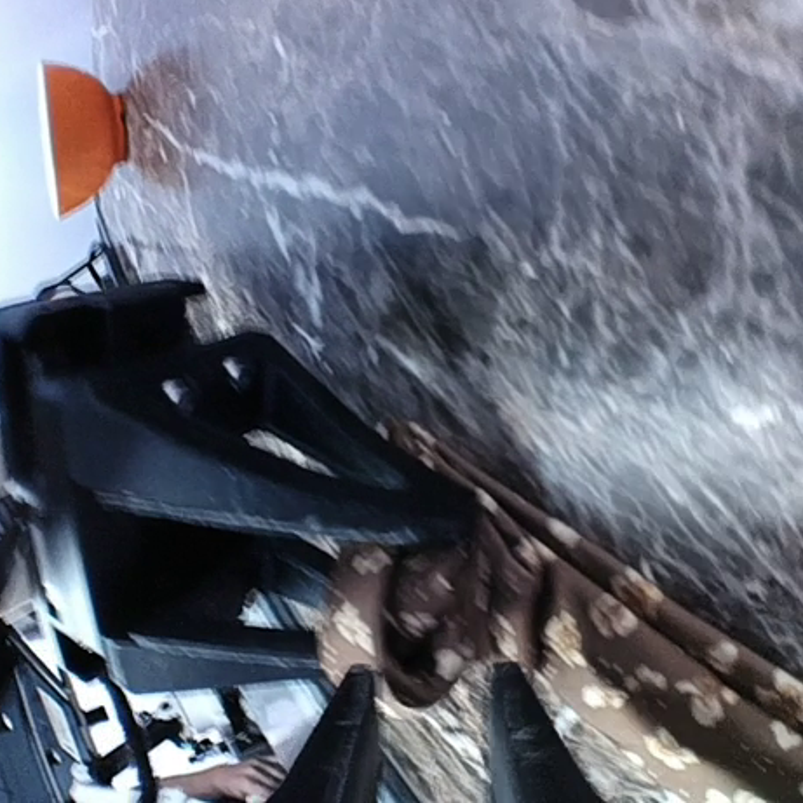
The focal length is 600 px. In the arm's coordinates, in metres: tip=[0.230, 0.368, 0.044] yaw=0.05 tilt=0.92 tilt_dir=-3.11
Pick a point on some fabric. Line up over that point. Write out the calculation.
Fabric: at (720, 725)
Spot straight below the gripper: (538, 622)
Gap right in the picture ≈ 0.040 m
Gap up in the picture ≈ 0.006 m, after correcting for the viewing angle (in raw pixels, the point is below the landing spot)
Picture right, in the arm's axes = (cos(yaw), sin(yaw)) = (cos(0.05), sin(0.05)) = (0.999, 0.050)
Picture up, in the arm's axes = (-sin(yaw), cos(yaw)) = (-0.050, 0.999)
Move = gap right · picture right + gap up · picture up = 0.040 · (0.999, 0.050) + 0.006 · (-0.050, 0.999) = (0.040, 0.008) m
Goal = tip + move = (0.230, 0.368) + (0.040, 0.008) = (0.270, 0.376) m
Distance to move = √(0.040² + 0.008²) = 0.041 m
Lined up to begin with (within 0.02 m)? 0.041 ≥ 0.02, so no
